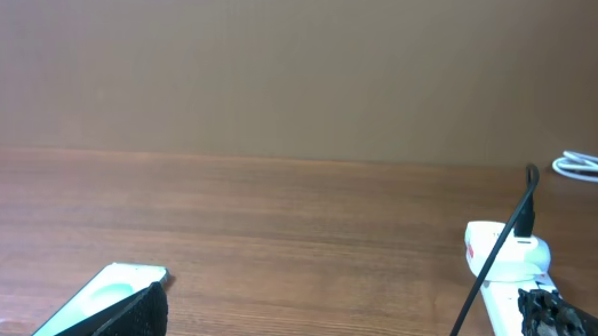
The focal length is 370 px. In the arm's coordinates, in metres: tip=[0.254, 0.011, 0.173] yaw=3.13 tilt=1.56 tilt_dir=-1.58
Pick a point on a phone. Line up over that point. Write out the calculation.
Phone: at (122, 279)
Spot straight below the gripper: below the picture
Gap right in the picture ≈ -0.212 m
Gap up in the picture ≈ 0.205 m
Picture right, in the arm's axes = (cos(yaw), sin(yaw)) = (cos(3.13), sin(3.13)) = (-1.000, 0.012)
Picture up, in the arm's axes = (-sin(yaw), cos(yaw)) = (-0.012, -1.000)
Move = gap right × picture right + gap up × picture up = -0.212 × (-1.000, 0.012) + 0.205 × (-0.012, -1.000) = (0.210, -0.208) m
Goal = tip + move = (0.254, 0.011) + (0.210, -0.208) = (0.464, -0.197) m
Length of the move = √(0.210² + (-0.208)²) = 0.296 m
Lined up already (within 0.02 m)? 0.296 ≥ 0.02, so no
